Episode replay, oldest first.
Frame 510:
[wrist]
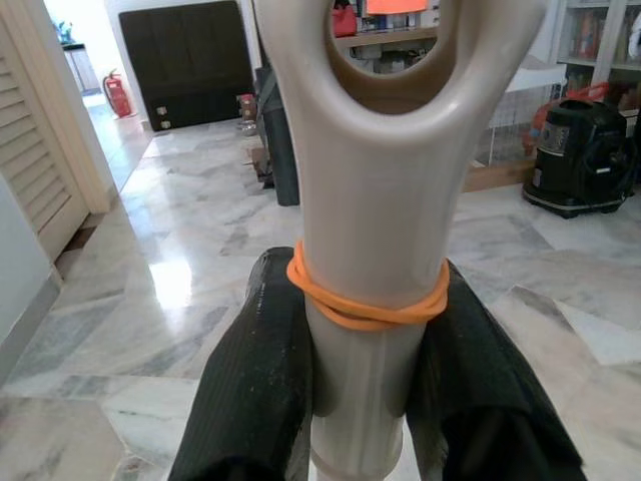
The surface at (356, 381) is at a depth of 7 centimeters.
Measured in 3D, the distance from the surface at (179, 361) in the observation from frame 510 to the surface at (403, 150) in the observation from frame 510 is 125 centimeters.
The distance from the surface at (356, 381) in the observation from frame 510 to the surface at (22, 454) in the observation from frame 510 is 125 centimeters.
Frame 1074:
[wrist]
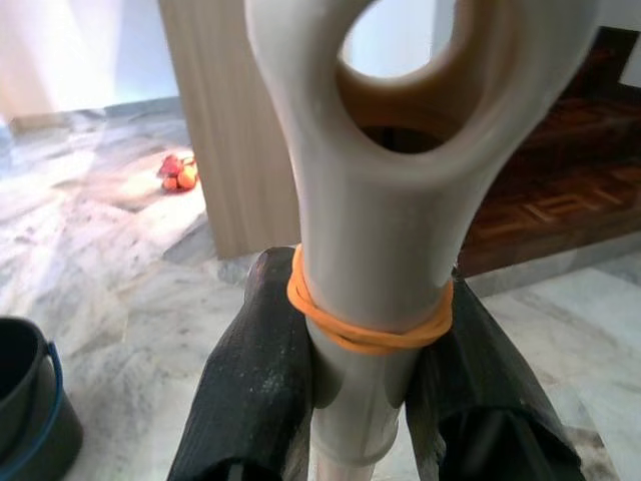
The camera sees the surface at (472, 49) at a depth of 6 centimeters.
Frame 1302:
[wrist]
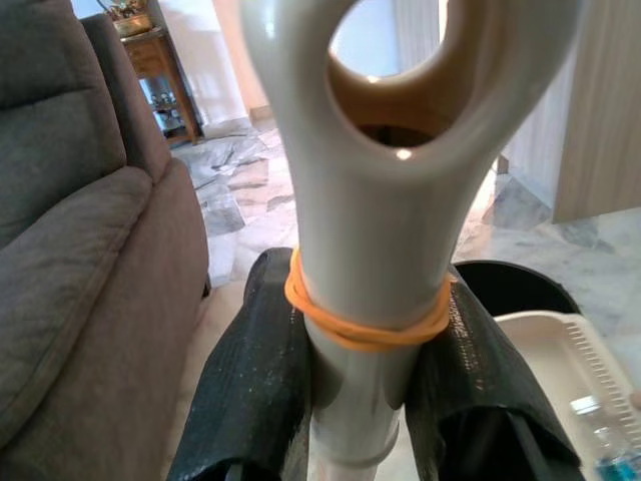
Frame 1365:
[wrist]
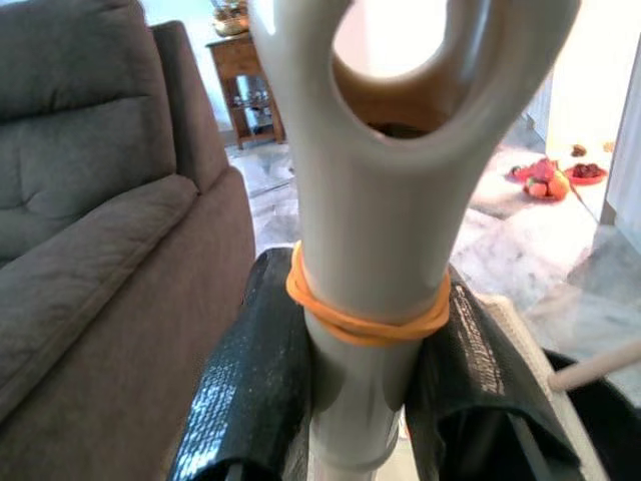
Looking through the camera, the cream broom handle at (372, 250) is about 8 centimeters away.
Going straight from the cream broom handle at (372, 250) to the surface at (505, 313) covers 45 centimeters.
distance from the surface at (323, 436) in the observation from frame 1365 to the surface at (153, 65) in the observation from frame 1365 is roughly 101 centimeters
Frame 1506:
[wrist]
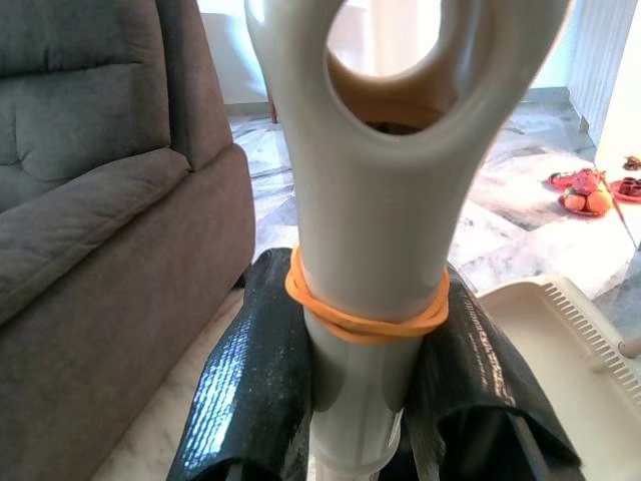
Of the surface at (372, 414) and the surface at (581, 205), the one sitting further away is the surface at (581, 205).
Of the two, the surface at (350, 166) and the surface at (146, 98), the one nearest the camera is the surface at (350, 166).
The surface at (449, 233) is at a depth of 7 centimeters.
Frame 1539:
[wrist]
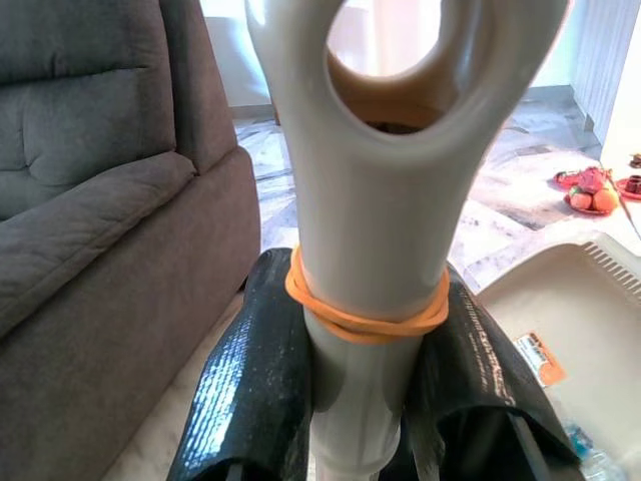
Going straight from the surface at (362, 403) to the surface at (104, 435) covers 92 centimeters.
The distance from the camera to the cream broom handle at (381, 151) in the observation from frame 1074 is 6 centimeters.
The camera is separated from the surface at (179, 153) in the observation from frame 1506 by 96 centimeters.
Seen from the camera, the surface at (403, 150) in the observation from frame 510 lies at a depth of 7 centimeters.
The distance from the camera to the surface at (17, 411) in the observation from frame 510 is 109 centimeters.
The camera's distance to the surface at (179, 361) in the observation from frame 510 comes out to 119 centimeters.
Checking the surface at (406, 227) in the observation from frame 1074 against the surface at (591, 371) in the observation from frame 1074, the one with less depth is the surface at (406, 227) in the observation from frame 1074.
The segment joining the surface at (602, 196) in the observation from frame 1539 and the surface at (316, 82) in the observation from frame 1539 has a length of 168 centimeters.
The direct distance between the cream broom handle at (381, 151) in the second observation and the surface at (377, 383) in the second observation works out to 4 centimeters.
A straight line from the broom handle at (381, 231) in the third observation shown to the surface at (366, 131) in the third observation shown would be 2 centimeters long.
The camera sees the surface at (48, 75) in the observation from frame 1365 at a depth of 85 centimeters.
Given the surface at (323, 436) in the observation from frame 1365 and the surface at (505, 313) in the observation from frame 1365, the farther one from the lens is the surface at (505, 313) in the observation from frame 1365.
